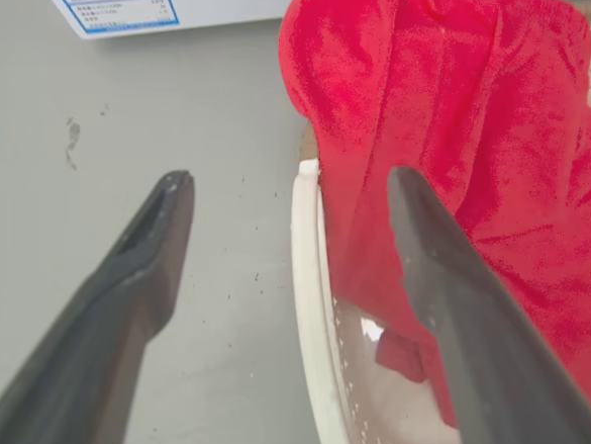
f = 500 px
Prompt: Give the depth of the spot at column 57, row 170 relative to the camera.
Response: 40.5 cm, roughly.

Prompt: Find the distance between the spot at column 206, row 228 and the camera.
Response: Looks like 38.9 cm.

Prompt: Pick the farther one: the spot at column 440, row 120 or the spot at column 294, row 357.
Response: The spot at column 294, row 357 lies farther out.

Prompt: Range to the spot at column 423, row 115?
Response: Depth: 23.1 cm.

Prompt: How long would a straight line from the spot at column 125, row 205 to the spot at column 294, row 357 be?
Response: That's roughly 17.4 cm.

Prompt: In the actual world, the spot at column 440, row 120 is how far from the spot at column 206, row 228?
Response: I get 21.4 cm.

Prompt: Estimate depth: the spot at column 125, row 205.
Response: It's about 39.6 cm away.

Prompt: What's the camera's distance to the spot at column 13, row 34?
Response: About 43.0 cm.

